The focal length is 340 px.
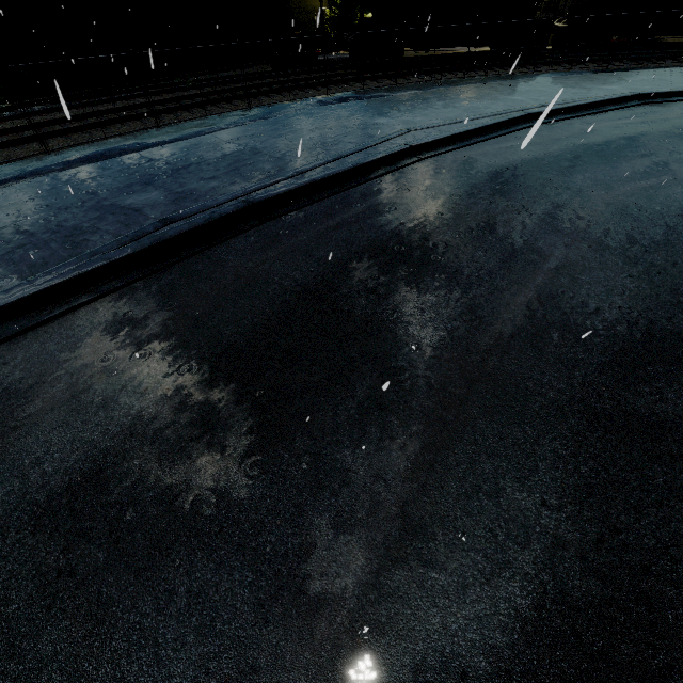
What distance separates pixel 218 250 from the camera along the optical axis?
6055 mm

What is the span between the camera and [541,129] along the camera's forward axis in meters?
10.8

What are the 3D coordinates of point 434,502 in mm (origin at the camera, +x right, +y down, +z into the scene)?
(778, 1338, 2846)

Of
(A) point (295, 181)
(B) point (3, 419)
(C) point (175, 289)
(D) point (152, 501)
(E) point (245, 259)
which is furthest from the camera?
(A) point (295, 181)

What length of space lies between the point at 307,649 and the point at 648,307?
539 centimetres

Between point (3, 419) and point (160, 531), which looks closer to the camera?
point (160, 531)

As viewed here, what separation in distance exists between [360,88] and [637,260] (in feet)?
54.9

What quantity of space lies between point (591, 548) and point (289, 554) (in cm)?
228

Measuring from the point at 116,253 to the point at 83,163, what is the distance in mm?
6773

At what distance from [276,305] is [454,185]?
547cm

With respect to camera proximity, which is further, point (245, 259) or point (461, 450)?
point (245, 259)

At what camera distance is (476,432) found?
3285 millimetres

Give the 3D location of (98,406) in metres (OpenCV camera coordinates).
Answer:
(-2.63, 0.70, 3.71)

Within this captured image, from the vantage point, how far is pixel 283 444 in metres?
3.28

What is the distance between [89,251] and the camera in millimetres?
5621

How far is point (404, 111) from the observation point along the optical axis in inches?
480

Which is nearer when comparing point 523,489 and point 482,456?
point 523,489

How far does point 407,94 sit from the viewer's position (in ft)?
47.8

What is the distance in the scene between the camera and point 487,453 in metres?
3.13

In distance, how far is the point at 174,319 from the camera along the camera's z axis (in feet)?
15.5

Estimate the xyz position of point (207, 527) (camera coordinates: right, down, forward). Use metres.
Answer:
(-1.09, 1.51, 2.78)

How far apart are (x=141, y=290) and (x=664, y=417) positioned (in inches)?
263

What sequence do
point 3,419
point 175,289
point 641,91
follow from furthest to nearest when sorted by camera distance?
1. point 641,91
2. point 175,289
3. point 3,419
